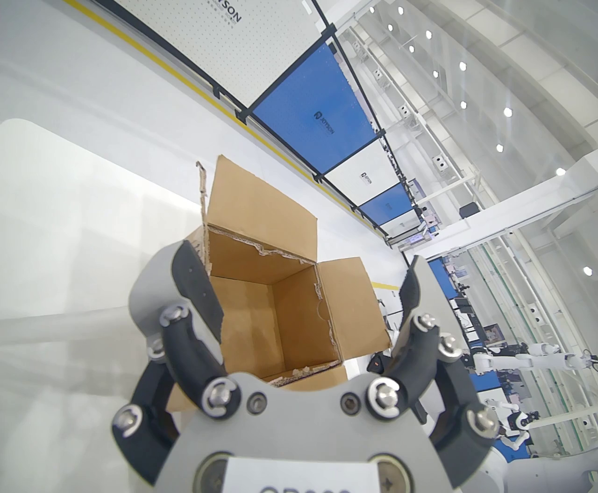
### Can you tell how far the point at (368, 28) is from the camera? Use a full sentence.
From where the picture was taken, the point at (368, 28) is about 538.6 cm away.

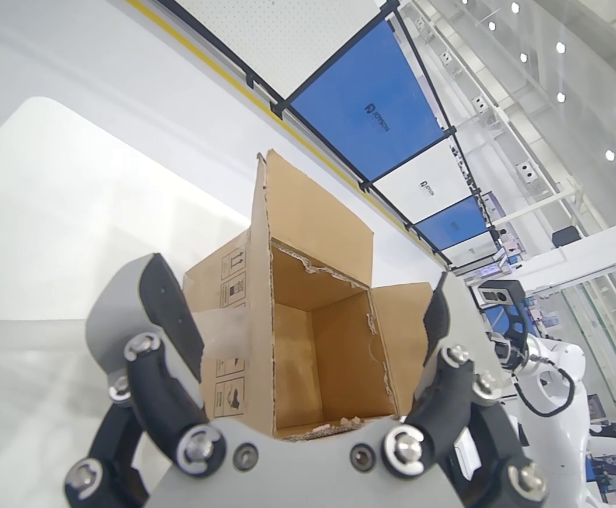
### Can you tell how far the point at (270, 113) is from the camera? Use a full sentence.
From where the picture was taken, the point at (270, 113) is about 238.1 cm away.

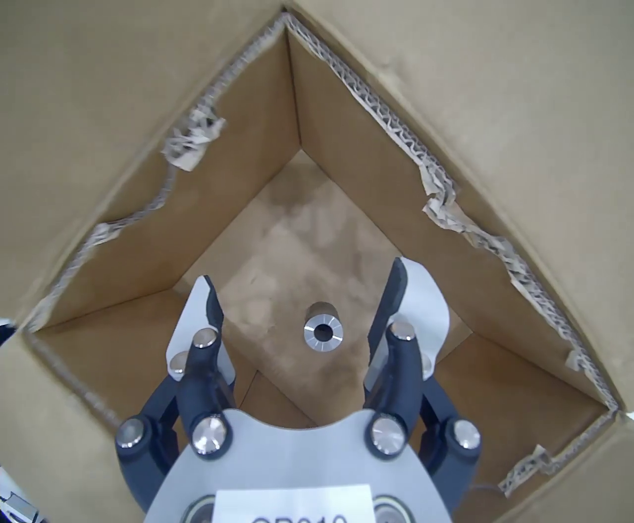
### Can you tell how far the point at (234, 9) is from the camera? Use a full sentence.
From where the picture was taken, the point at (234, 9) is about 10.0 cm away.

